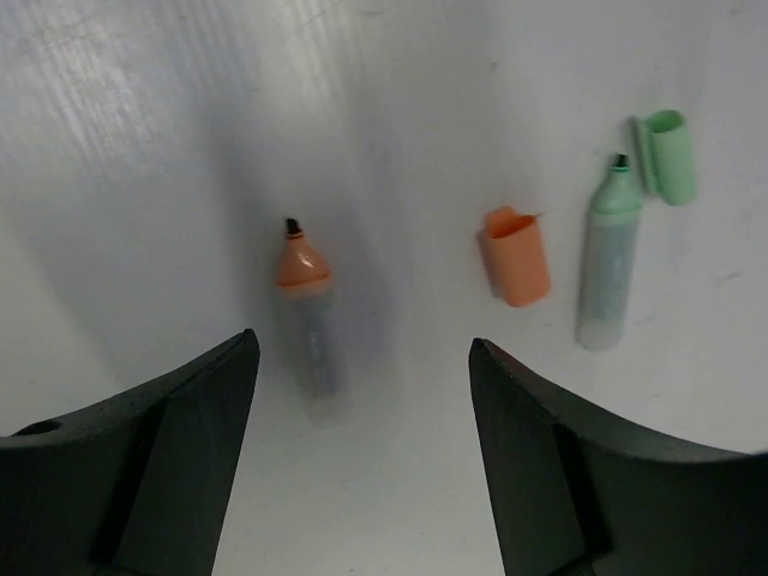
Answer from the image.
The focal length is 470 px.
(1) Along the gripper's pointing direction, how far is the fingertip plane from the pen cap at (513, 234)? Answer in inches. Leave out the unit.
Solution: 2.6
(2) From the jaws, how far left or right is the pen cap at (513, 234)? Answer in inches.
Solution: 2.4 to the right
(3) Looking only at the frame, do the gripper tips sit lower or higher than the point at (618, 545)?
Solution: higher
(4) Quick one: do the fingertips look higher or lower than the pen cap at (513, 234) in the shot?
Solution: lower
